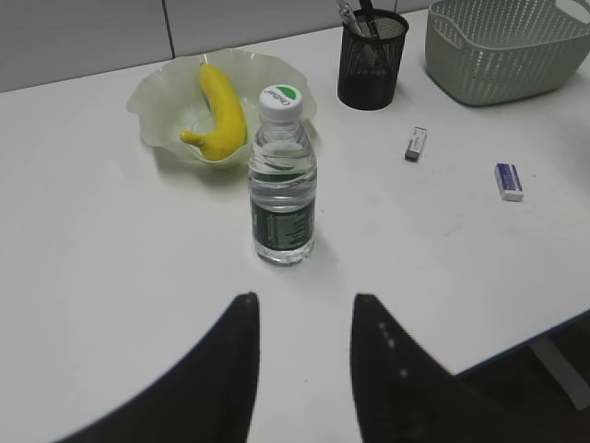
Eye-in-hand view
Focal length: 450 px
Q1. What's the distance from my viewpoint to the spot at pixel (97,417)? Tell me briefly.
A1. In this image, the depth of the spot at pixel (97,417) is roughly 333 millimeters.

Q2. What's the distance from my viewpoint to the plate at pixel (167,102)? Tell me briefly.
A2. In this image, the depth of the plate at pixel (167,102) is roughly 556 millimeters.

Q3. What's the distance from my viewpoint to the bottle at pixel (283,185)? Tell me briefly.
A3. In this image, the depth of the bottle at pixel (283,185) is roughly 349 millimeters.

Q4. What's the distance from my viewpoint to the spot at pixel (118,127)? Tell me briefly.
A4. In this image, the depth of the spot at pixel (118,127) is roughly 564 millimeters.

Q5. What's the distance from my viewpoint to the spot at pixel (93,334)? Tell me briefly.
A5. In this image, the depth of the spot at pixel (93,334) is roughly 377 millimeters.

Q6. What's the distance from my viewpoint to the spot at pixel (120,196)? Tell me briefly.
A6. In this image, the depth of the spot at pixel (120,196) is roughly 485 millimeters.

